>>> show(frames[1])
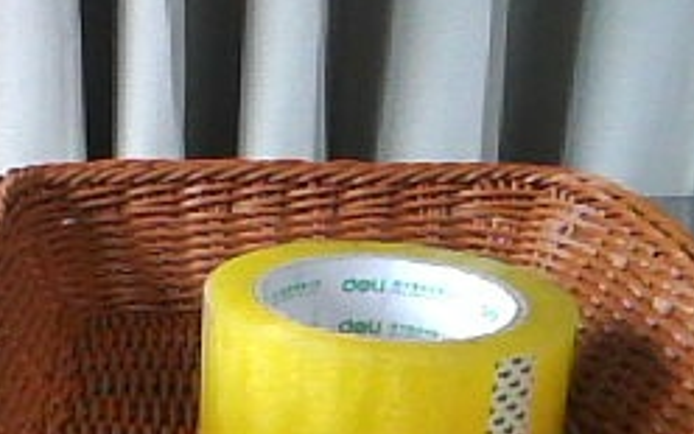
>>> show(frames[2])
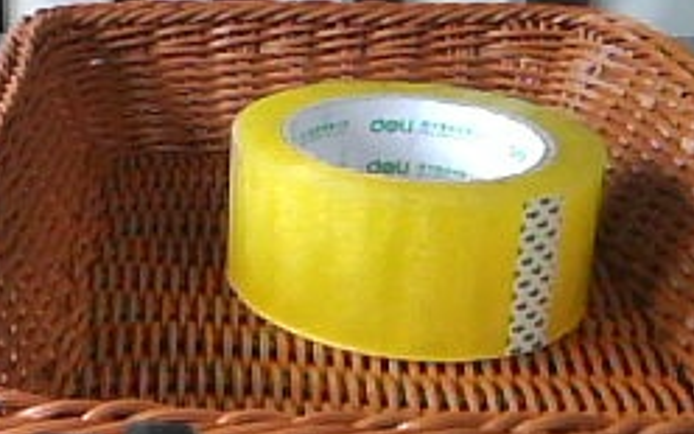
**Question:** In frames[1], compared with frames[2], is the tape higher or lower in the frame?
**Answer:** Lower.

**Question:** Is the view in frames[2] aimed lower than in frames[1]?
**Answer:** Yes.

